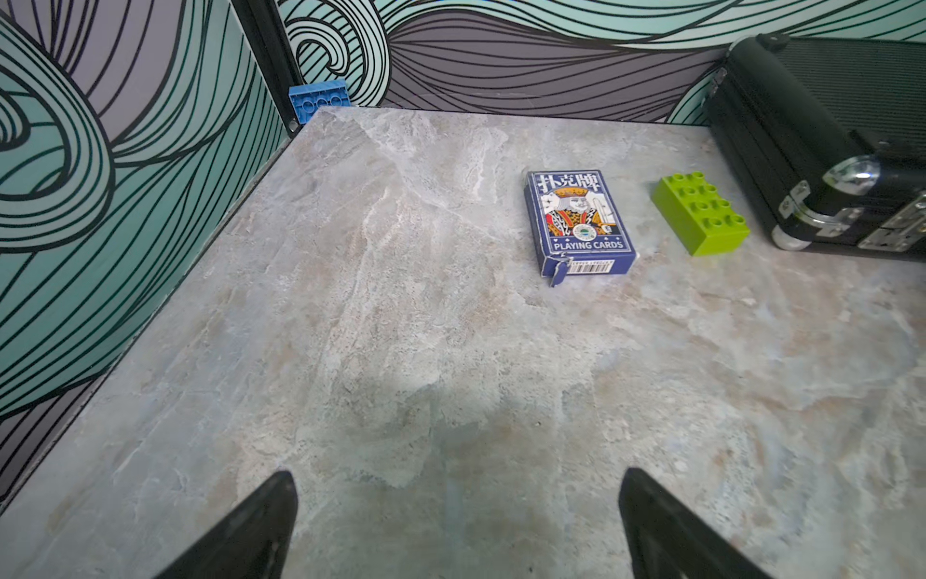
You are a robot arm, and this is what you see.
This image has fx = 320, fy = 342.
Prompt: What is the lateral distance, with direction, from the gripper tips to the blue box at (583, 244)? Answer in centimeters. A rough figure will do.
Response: right by 9cm

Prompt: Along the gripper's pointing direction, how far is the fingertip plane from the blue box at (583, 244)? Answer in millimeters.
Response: 151mm

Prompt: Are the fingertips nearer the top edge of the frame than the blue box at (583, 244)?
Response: no

